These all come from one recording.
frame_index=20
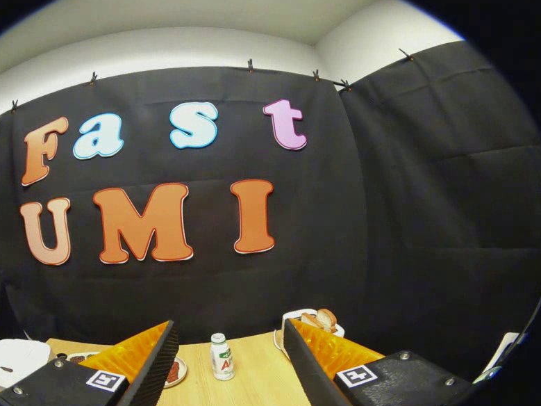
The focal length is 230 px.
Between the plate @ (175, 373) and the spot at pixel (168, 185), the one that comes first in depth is the plate @ (175, 373).
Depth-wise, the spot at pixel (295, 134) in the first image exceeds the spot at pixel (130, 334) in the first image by 37.1 centimetres.
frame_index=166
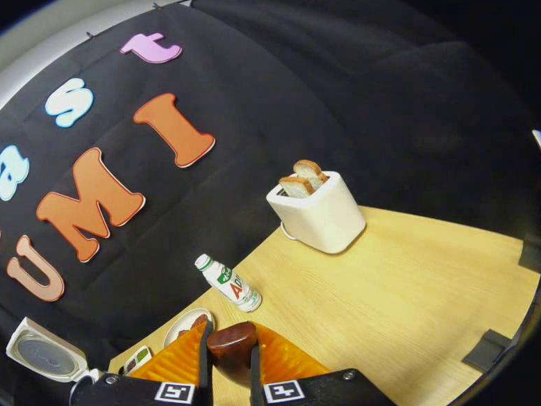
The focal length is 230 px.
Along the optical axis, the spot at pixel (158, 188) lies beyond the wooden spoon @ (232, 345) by 61.3 centimetres.
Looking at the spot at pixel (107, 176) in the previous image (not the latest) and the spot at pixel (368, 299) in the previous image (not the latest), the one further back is the spot at pixel (368, 299) in the previous image (not the latest).
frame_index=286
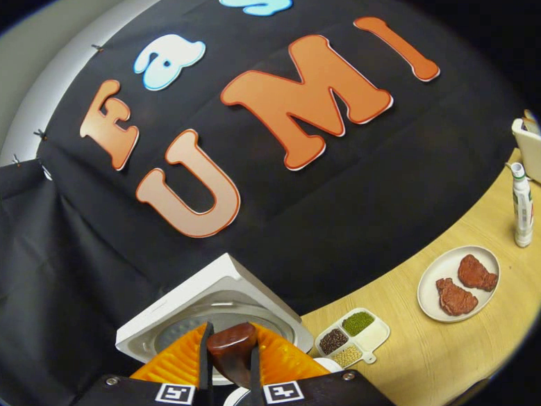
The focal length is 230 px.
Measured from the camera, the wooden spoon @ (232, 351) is 9.1 centimetres away.
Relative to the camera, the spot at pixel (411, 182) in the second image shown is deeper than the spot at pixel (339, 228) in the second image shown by 38.7 centimetres.
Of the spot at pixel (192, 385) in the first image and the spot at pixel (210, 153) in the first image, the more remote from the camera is the spot at pixel (210, 153) in the first image.
